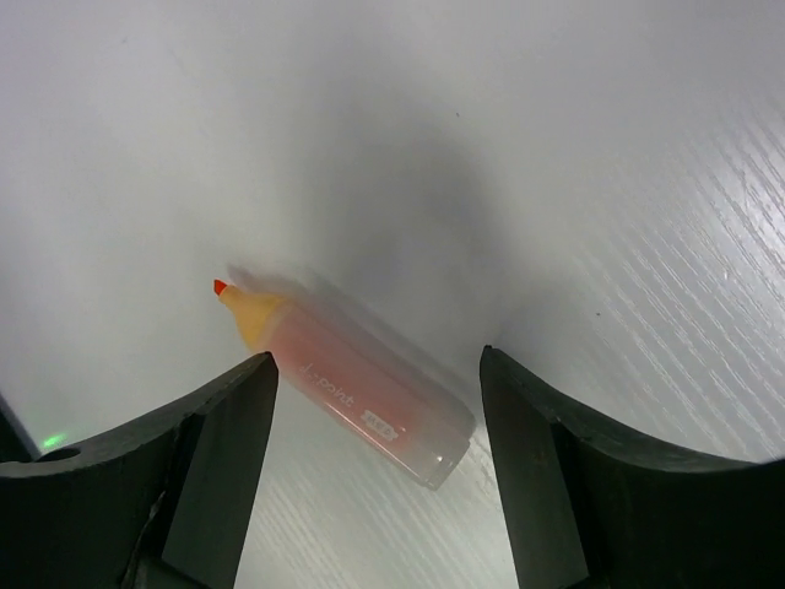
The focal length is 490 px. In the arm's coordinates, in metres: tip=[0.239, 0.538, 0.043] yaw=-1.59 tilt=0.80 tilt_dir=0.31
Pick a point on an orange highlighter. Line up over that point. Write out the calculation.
Orange highlighter: at (421, 432)
Spot straight below the gripper: (391, 351)
Gap right in the picture ≈ 0.011 m
Gap up in the picture ≈ -0.025 m
Picture right, in the arm's axes = (cos(yaw), sin(yaw)) = (cos(-1.59), sin(-1.59)) = (-0.019, -1.000)
Picture up, in the arm's axes = (-sin(yaw), cos(yaw)) = (1.000, -0.019)
Move = gap right * picture right + gap up * picture up = 0.011 * (-0.019, -1.000) + (-0.025) * (1.000, -0.019) = (-0.025, -0.011) m
New position = tip + move = (0.239, 0.538) + (-0.025, -0.011) = (0.214, 0.527) m
Length of the move = sqrt((-0.025)^2 + (-0.011)^2) = 0.027 m
Lined up before moving (within 0.02 m)? 0.027 >= 0.02, so no
